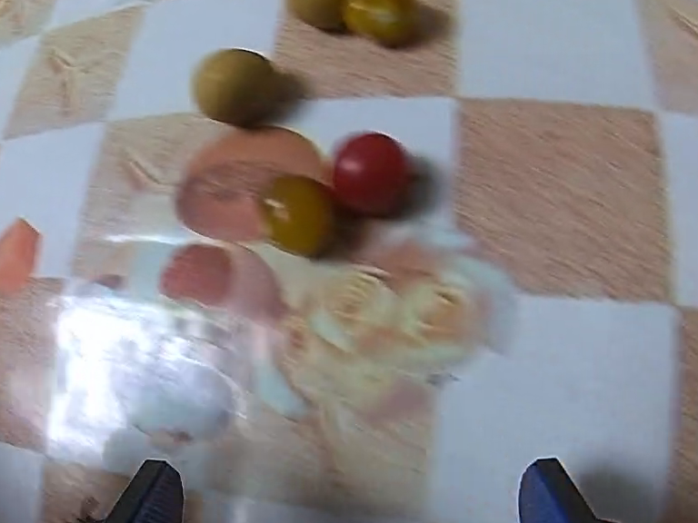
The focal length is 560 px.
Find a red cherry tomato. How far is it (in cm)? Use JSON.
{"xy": [370, 173], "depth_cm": 14.4}
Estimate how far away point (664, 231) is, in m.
0.141
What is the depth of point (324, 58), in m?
0.176
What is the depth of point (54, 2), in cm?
22.3
